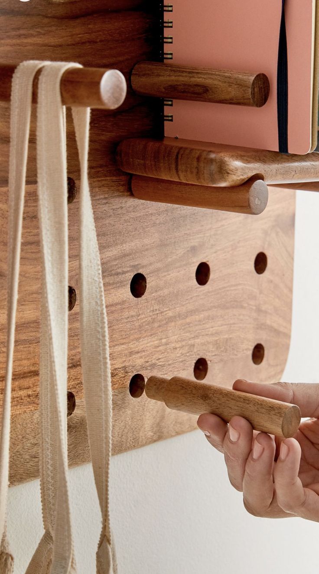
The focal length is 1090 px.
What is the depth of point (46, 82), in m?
0.615
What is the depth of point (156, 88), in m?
0.772
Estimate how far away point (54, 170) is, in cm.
62.9
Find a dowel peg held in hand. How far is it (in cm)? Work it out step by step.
Pixel: (225, 404)
Opposite edges: (146, 385), (299, 422)
Size in the image = √((299 − 146)² + (422 − 385)²) = 157 px
Physical size ≈ 11.0 cm
Depth = focal length × physical size ÷ size in the image = 1090 × 11.0 ÷ 157 = 76.4 cm
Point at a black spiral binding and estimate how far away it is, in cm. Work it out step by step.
Pixel: (167, 56)
Opposite edges: (167, 4), (168, 121)
Size in the image = √((168 − 167)² + (121 − 4)²) = 117 px
Physical size ≈ 8.5 cm
Depth = focal length × physical size ÷ size in the image = 1090 × 8.5 ÷ 117 = 79.2 cm
